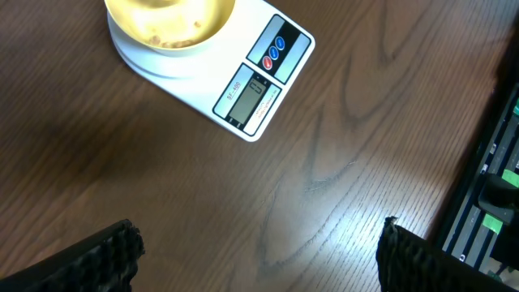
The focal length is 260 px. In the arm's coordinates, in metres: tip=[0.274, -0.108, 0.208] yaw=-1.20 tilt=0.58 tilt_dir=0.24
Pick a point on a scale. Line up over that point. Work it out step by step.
Scale: pixel (231, 78)
Spot straight below the gripper: (244, 197)
Offset right in the image ≈ -0.017 m
Offset up in the image ≈ 0.134 m
Image right, in the arm's axes = (cos(yaw), sin(yaw)) = (cos(-1.20), sin(-1.20)) = (0.362, -0.932)
Image up, in the arm's axes = (-sin(yaw), cos(yaw)) = (0.932, 0.362)
Move = offset right × image right + offset up × image up = -0.017 × (0.362, -0.932) + 0.134 × (0.932, 0.362) = (0.119, 0.064) m
New position = tip + move = (0.274, -0.108) + (0.119, 0.064) = (0.393, -0.044) m
Distance to move = √(0.119² + 0.064²) = 0.135 m
Lined up to begin with (within 0.02 m)? 0.135 ≥ 0.02, so no
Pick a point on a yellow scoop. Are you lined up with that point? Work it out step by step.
Yellow scoop: pixel (170, 24)
Spot straight below the gripper: (244, 197)
Offset right in the image ≈ -0.080 m
Offset up in the image ≈ 0.177 m
Image right, in the arm's axes = (cos(yaw), sin(yaw)) = (cos(-1.20), sin(-1.20)) = (0.362, -0.932)
Image up, in the arm's axes = (-sin(yaw), cos(yaw)) = (0.932, 0.362)
Move = offset right × image right + offset up × image up = -0.080 × (0.362, -0.932) + 0.177 × (0.932, 0.362) = (0.136, 0.139) m
New position = tip + move = (0.274, -0.108) + (0.136, 0.139) = (0.410, 0.031) m
Distance to move = √(0.136² + 0.139²) = 0.194 m
Lined up (within 0.02 m)? 0.194 ≥ 0.02, so no
